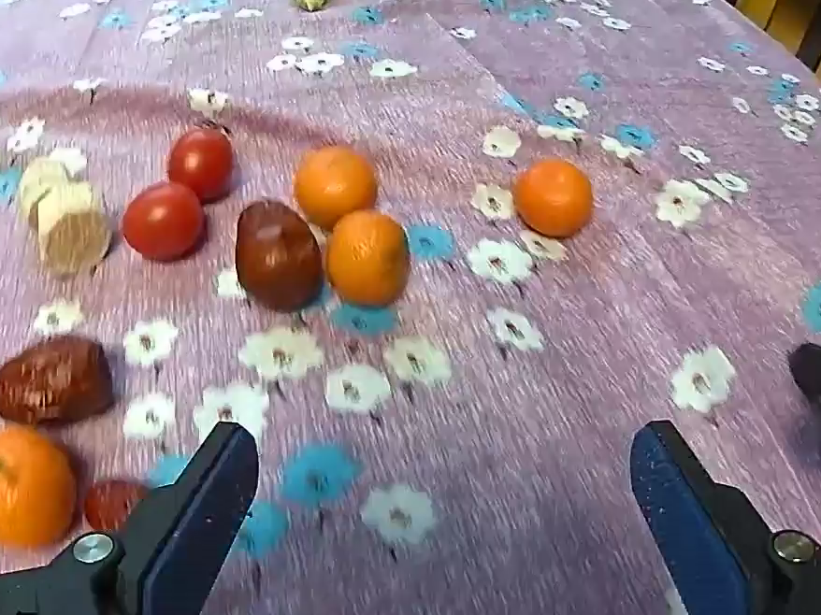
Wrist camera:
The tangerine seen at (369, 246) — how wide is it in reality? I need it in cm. 2.9 centimeters
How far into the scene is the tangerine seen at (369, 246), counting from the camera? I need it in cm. 19.2 centimeters
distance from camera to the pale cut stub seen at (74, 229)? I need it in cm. 18.8 centimeters
